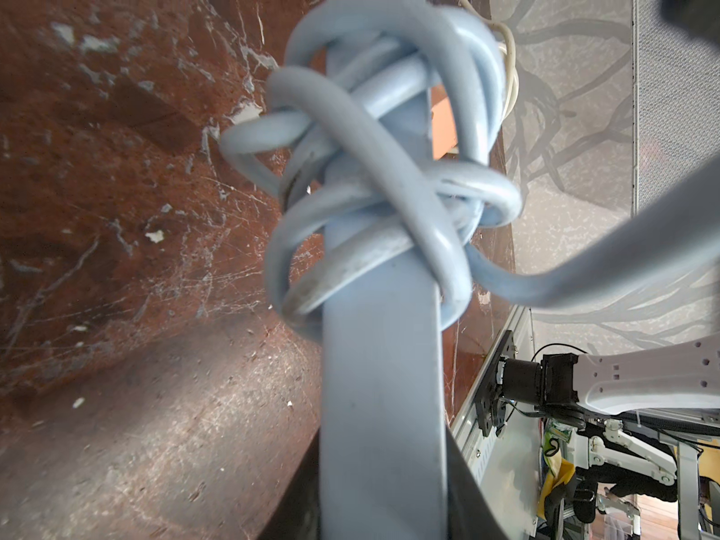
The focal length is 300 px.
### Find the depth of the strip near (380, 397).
63 mm.

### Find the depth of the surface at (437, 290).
66 mm.

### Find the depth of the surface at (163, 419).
142 mm.

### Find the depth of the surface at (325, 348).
67 mm.

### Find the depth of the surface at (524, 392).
458 mm.

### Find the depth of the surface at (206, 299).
156 mm.

